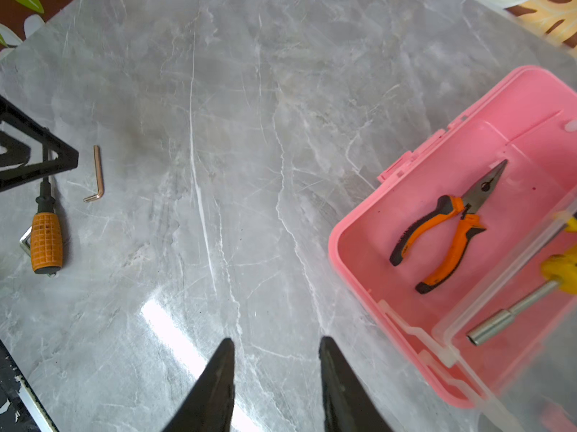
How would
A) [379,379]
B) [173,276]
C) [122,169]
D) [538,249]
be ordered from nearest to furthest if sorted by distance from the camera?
[538,249]
[379,379]
[173,276]
[122,169]

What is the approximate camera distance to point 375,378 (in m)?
0.25

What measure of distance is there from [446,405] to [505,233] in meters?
0.18

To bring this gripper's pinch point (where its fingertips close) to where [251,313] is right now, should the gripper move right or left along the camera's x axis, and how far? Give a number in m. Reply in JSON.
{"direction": "left", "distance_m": 0.034}

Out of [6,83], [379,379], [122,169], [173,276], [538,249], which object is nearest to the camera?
[538,249]

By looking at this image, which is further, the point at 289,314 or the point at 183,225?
the point at 183,225

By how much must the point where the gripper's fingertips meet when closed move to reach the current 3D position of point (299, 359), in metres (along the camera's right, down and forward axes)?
(0.017, 0.089, 0.159)

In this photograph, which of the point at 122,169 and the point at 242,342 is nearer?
the point at 242,342

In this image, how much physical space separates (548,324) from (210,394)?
9.86 inches

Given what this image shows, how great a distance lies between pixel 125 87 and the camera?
1.069 feet

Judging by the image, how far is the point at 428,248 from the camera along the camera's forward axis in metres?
0.28

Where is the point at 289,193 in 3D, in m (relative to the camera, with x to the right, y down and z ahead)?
(0.001, -0.026, 0.292)

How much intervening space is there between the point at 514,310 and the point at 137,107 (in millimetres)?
438

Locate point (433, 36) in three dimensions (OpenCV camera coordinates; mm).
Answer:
(194, -228, 341)

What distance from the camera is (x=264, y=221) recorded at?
0.28 m

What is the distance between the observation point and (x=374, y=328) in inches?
10.24

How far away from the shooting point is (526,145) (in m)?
0.29

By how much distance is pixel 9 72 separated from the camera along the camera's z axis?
33.2 cm

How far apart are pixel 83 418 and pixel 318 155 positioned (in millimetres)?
368

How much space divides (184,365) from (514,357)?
0.29m

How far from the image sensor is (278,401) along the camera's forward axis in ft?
0.80

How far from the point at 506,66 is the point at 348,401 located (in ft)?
1.43

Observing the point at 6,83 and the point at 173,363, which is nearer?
the point at 173,363

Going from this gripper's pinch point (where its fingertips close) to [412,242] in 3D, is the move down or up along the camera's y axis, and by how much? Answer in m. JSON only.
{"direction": "up", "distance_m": 0.025}

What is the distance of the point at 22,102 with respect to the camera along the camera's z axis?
321 millimetres

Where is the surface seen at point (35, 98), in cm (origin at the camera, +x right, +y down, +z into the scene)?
(-35.8, -15.5, 32.3)

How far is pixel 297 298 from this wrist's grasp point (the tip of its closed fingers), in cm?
17.6
